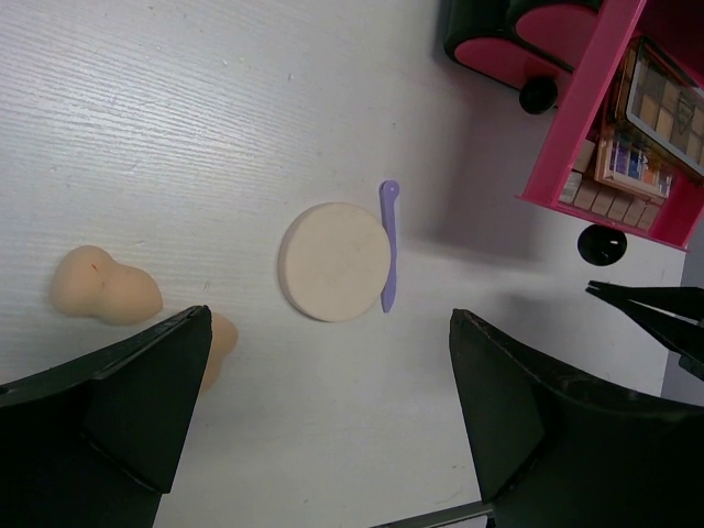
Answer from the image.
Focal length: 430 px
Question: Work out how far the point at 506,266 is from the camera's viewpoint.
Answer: 42.2 cm

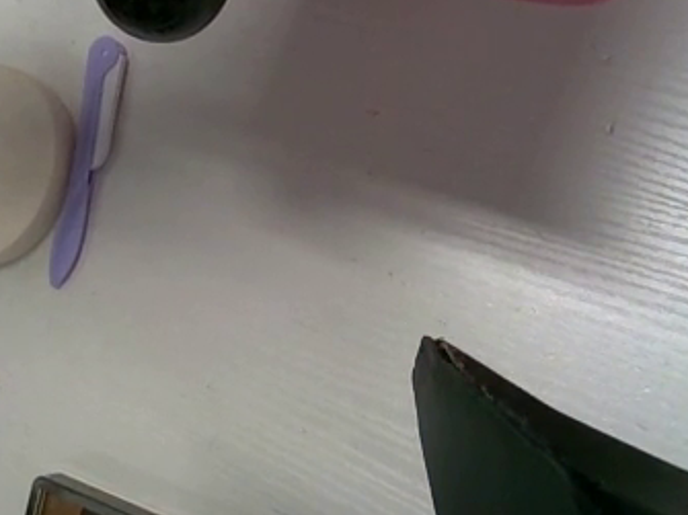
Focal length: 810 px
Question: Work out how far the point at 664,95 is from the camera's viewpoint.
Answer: 25.6 cm

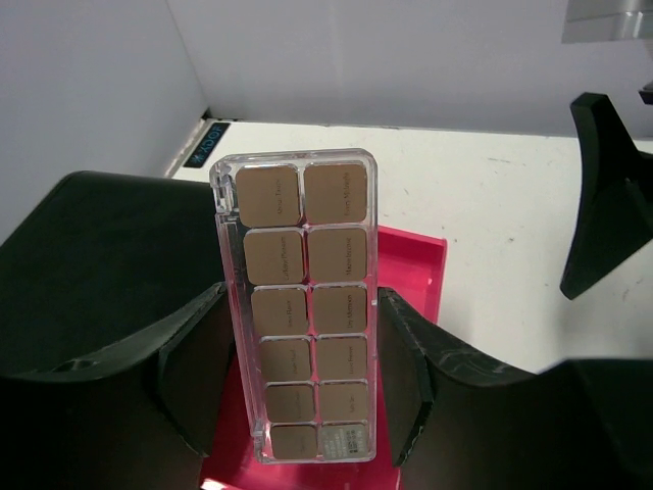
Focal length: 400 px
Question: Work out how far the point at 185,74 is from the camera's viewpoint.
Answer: 62.6 cm

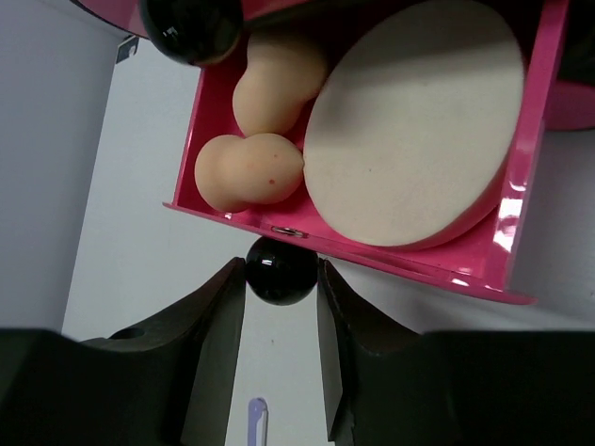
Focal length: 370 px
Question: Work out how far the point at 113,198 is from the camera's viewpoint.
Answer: 59.6 cm

